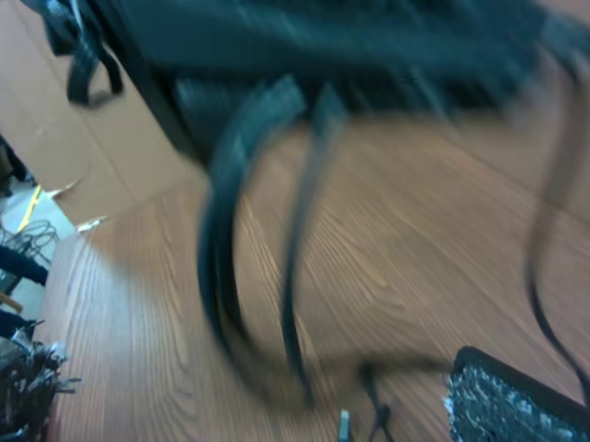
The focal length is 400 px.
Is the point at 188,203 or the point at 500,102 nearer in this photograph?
the point at 500,102

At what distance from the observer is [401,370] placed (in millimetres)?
451

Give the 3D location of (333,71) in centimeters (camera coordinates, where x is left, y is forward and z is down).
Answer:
(-0.7, 7.6, -2.8)

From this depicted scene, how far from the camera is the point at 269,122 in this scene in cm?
8.5

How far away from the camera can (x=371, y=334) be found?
1.613 feet

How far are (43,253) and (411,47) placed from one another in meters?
2.874

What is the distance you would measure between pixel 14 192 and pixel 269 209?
3.517 metres

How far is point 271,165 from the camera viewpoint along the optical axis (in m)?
0.850

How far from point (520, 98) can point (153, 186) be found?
86.9 centimetres

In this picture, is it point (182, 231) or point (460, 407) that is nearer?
point (460, 407)

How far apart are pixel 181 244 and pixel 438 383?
0.476m

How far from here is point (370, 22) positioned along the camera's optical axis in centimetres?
7.1

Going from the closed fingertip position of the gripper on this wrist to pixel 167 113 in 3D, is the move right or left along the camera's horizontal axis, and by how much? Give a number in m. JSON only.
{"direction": "left", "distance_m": 0.027}

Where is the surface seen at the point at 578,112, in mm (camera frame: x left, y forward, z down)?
(-323, 484, -125)

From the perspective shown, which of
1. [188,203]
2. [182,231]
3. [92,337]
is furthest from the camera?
[188,203]

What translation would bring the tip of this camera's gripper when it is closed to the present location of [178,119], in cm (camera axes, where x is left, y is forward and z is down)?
(2.3, 1.4, -6.3)

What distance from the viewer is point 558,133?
52.2 cm

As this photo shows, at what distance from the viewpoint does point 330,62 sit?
74 mm

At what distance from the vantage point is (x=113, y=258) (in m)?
0.742

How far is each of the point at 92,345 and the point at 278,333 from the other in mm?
297

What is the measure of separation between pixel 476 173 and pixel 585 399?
1.196ft

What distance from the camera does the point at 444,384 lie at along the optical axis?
42.8cm

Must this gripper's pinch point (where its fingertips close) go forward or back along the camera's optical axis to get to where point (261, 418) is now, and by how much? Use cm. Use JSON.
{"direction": "forward", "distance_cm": 35.0}

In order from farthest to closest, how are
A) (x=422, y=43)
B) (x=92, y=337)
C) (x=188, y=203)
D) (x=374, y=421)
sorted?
(x=188, y=203)
(x=92, y=337)
(x=374, y=421)
(x=422, y=43)

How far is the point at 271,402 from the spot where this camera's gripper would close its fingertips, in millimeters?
402

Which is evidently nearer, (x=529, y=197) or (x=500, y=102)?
(x=500, y=102)

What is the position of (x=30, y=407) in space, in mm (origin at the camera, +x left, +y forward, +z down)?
(55, 78, 39)
